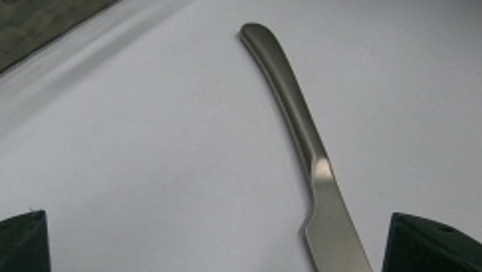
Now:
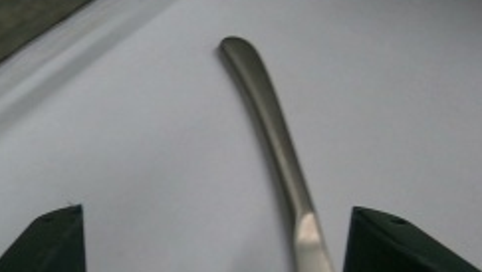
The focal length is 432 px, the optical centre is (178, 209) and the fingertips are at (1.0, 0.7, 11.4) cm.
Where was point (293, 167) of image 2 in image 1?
[310, 128]
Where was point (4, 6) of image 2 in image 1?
out of view
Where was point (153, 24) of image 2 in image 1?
[182, 14]
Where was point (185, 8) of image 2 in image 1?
[209, 2]
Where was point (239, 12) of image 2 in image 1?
[257, 6]
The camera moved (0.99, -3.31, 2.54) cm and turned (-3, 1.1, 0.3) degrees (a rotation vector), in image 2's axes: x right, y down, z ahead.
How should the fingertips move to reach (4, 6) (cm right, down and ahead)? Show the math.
Match in image 1: out of view, so can't triangulate
Depth by eye: about 17.4 cm
Right of the camera = (x - centre x) * depth / focal length = (4 - 178) * 17.4 / 432 = -7.0 cm
Down from the camera = (y - centre y) * depth / focal length = (6 - 209) * 17.4 / 432 = -8.2 cm
Offset = (right, down, depth) - fingertips = (-7.0, -8.2, 17.4) - (1.0, 0.7, 11.4) = (-8.0, -8.9, 6.0) cm
Between the fingers? no
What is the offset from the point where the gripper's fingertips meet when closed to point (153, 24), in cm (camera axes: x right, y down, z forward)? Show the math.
Match in image 1: (182, 14)
Lens distortion: small
With the camera's turn undone = (182, 14) rotated by (3, -1.1, -0.3) degrees = (173, -14)
Shift in y = -14 - 24 = -38 px
Pixels from centre = -14 - 209 = -223 px
Depth = (focal length * move down - pixels from centre * move ahead) / shift = (432 * (-3.31) - (-223) * 2.54) / (-38) = (-1429.92 - (-566.42)) / (-38) = -863.5 / (-38) = 22.7 cm
Right of the camera = (x - centre x) * depth / focal length = (153 - 178) * 22.7 / 432 = -1.3 cm
Down from the camera = (y - centre y) * depth / focal length = (24 - 209) * 22.7 / 432 = -9.7 cm
Offset = (right, down, depth) - fingertips = (-1.3, -9.7, 22.7) - (1.0, 0.7, 11.4) = (-2.3, -10.4, 11.3) cm
Between the fingers? no
